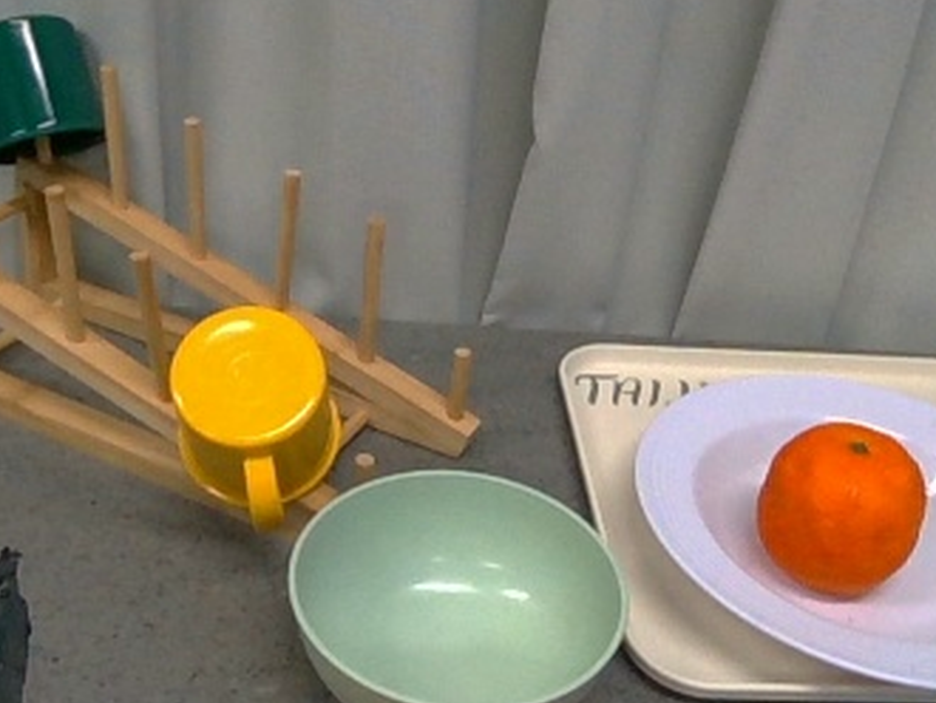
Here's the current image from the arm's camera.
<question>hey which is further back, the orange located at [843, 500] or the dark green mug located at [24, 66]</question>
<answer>I think the dark green mug.</answer>
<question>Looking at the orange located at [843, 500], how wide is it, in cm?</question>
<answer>The orange located at [843, 500]: about 7 cm.</answer>
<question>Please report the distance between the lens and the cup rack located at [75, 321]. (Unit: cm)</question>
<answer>I'd estimate 57 cm.</answer>
